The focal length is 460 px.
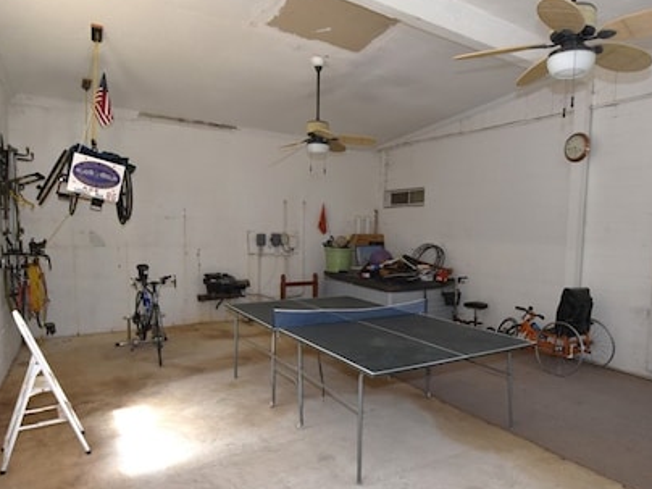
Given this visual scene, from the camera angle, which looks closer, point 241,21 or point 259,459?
point 259,459

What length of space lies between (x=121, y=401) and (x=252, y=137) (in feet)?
15.4

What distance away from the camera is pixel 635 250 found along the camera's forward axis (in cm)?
479

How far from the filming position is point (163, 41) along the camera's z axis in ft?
16.0

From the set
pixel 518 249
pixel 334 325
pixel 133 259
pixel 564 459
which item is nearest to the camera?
pixel 564 459

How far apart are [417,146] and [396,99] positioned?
5.52 feet

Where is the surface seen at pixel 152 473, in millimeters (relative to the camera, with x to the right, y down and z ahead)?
(-1097, 1490, 3133)

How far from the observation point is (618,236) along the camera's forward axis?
16.3 feet

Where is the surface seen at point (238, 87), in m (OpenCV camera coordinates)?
(-1.04, -1.94, 6.13)

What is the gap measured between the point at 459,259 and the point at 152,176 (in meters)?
4.73

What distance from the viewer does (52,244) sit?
22.1 ft

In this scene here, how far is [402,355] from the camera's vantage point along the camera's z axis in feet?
10.4

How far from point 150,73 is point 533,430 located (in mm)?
5441

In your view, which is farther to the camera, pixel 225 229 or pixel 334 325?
pixel 225 229

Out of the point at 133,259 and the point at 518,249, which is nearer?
the point at 518,249

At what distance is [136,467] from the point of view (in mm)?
3228

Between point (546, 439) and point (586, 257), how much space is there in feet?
9.31

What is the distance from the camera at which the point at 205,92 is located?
249 inches

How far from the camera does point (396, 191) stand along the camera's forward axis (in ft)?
27.9

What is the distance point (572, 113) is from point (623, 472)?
14.0 ft

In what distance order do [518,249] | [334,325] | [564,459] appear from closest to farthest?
1. [564,459]
2. [334,325]
3. [518,249]

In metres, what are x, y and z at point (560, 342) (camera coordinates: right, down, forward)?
(2.70, 1.13, 4.92)

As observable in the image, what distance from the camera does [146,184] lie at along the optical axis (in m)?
7.24
